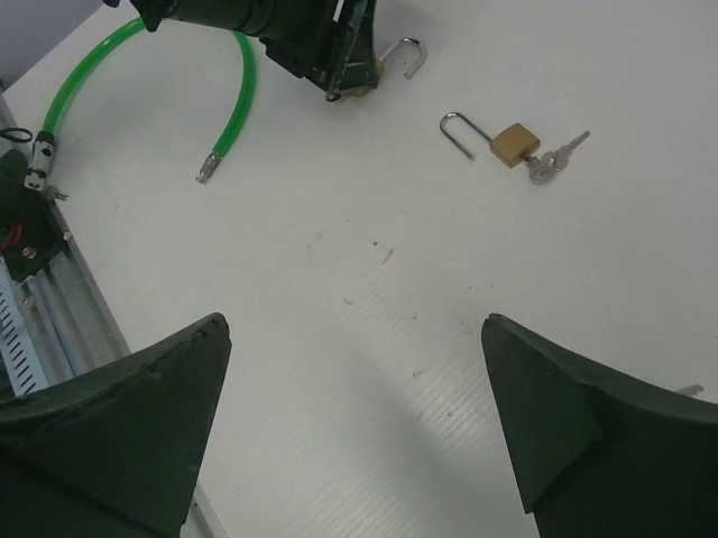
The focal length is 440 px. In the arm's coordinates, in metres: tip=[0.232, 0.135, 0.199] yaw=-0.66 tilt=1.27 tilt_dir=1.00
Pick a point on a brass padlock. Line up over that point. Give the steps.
Brass padlock: at (517, 142)
Where the gripper would land: (432, 385)
Gap right in the picture ≈ 0.081 m
Gap up in the picture ≈ 0.182 m
Picture right, in the arm's axes = (cos(yaw), sin(yaw)) = (cos(-0.66), sin(-0.66)) = (0.790, -0.613)
Picture up, in the arm's axes = (-sin(yaw), cos(yaw)) = (0.613, 0.790)
Move = gap right × picture right + gap up × picture up = 0.081 × (0.790, -0.613) + 0.182 × (0.613, 0.790) = (0.176, 0.094) m
Goal = tip + move = (0.232, 0.135) + (0.176, 0.094) = (0.408, 0.229) m
Length of the move = √(0.176² + 0.094²) = 0.200 m
Lined up before moving (within 0.02 m)? 0.200 ≥ 0.02, so no
